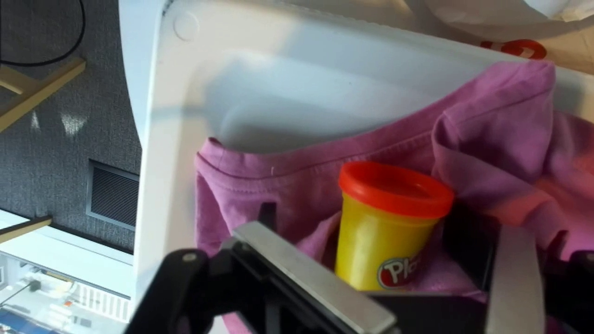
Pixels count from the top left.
Measured from the camera, the tub located at x=385, y=240 is 0.136 m away.
Pixel x=397, y=298 lies at roughly 0.092 m from the camera.
The extra depth of pixel x=50, y=271 over pixel x=465, y=292 is 1.316 m.
Depth-wise, of pixel x=134, y=299 and pixel x=86, y=168, the nearer is pixel x=134, y=299.
